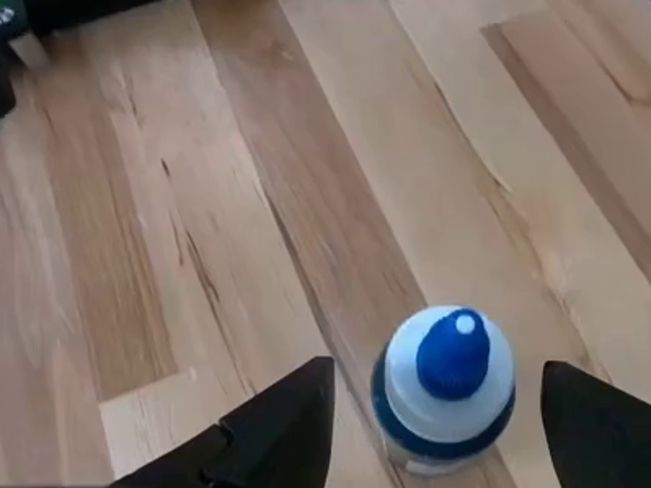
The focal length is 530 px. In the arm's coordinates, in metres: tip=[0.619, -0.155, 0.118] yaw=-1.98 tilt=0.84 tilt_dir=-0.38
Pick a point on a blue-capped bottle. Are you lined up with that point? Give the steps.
Blue-capped bottle: pixel (444, 394)
Spot straight below the gripper: (449, 387)
Error right in the picture ≈ -0.002 m
Error up in the picture ≈ -0.004 m
Picture right, in the arm's axes = (cos(yaw), sin(yaw)) = (cos(-1.98), sin(-1.98)) = (-0.398, -0.917)
Picture up, in the arm's axes = (-sin(yaw), cos(yaw)) = (0.917, -0.398)
Move = error right · picture right + error up · picture up = -0.002 · (-0.398, -0.917) + (-0.004) · (0.917, -0.398) = (-0.003, 0.003) m
Goal = tip + move = (0.619, -0.155) + (-0.003, 0.003) = (0.616, -0.152) m
Distance to move = √((-0.003)² + 0.003²) = 0.004 m
Lined up (within 0.02 m)? 0.004 < 0.02, so yes
